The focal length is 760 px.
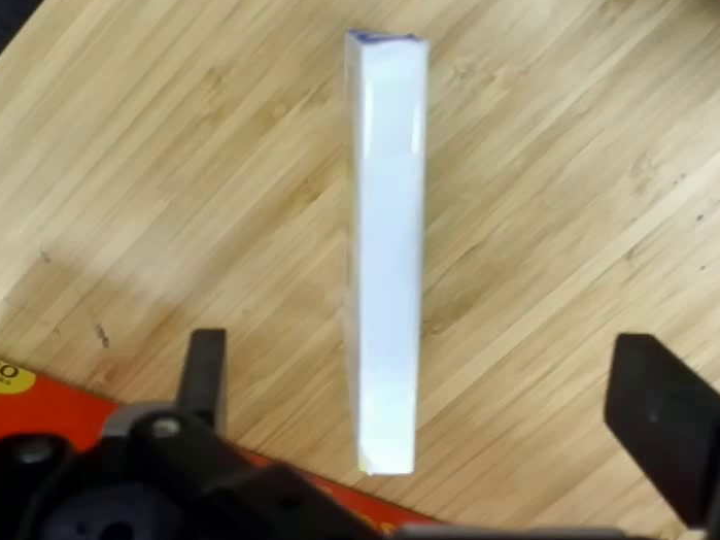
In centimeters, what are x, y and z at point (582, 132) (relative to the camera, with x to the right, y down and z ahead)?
(7.0, -4.4, 24.8)

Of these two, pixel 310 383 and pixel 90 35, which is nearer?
pixel 90 35

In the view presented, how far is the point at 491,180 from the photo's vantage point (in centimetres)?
25.1

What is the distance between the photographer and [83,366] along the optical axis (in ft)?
0.862

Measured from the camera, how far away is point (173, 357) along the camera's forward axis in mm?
264

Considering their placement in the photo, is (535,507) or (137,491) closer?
(137,491)

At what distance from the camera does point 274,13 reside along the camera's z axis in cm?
22.8

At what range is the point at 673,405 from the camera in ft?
0.473

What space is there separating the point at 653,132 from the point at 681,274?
0.051m

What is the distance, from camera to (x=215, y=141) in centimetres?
24.0

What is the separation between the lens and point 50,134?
0.771 ft

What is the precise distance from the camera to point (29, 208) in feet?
0.795

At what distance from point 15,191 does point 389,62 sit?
14.1 cm

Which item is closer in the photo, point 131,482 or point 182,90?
point 131,482

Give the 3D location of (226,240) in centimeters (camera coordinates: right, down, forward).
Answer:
(-4.5, -1.0, 25.1)

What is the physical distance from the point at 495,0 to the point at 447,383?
130 mm

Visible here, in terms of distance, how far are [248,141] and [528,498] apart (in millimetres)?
171

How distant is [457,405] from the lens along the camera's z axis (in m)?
0.279

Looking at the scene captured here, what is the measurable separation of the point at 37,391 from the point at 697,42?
9.49 inches

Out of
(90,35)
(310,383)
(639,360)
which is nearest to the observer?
(639,360)

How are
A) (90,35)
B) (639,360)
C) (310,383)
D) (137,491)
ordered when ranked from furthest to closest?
(310,383)
(90,35)
(639,360)
(137,491)

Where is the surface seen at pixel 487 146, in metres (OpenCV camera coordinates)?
(0.040, -0.039, 0.247)

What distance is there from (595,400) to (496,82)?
4.74 inches
